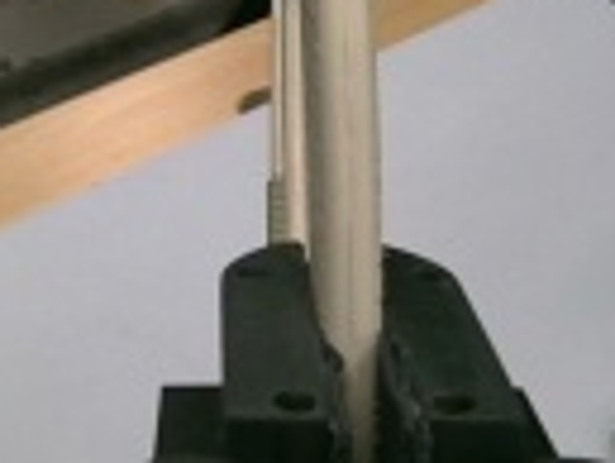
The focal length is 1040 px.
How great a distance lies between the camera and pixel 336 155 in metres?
0.09

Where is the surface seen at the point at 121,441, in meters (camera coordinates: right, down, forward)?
(-0.077, 0.086, 0.416)

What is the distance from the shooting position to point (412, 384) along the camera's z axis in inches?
3.38

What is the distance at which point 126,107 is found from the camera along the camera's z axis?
2.046ft

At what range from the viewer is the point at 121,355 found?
17.78 inches

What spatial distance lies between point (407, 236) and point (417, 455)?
451mm

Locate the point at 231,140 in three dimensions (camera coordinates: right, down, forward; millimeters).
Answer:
(-44, -50, 577)

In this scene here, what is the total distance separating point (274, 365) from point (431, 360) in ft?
0.04

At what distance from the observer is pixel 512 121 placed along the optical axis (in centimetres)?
61.5

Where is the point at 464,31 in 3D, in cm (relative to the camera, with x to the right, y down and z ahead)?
(10.0, -13.0, 68.9)

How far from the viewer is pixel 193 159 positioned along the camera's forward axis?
1.836 feet

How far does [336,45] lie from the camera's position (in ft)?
0.30

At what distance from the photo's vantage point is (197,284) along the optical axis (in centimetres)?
48.9

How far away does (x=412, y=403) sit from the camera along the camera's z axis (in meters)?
0.08
